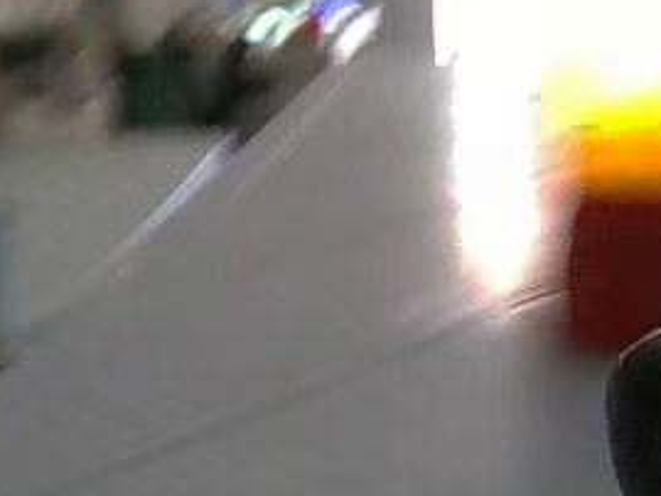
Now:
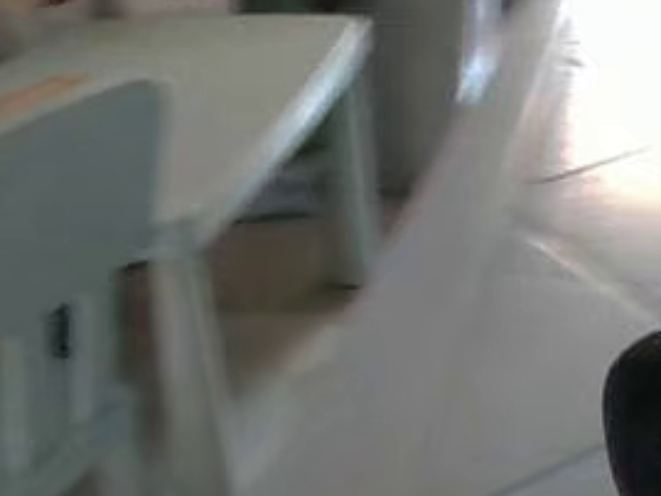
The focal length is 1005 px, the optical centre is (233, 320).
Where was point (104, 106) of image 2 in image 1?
out of view
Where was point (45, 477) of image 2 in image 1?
out of view
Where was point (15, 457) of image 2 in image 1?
out of view
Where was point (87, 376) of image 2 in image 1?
out of view
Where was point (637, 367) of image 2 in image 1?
on the gripper
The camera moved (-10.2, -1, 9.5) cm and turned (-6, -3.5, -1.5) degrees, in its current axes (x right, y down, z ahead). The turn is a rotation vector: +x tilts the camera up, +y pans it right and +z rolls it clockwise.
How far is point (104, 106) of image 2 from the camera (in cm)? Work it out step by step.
In image 1: out of view, so can't triangulate
Depth ≈ 85.0 cm
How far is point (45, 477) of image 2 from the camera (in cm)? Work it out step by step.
In image 1: out of view, so can't triangulate
Depth ≈ 93.2 cm
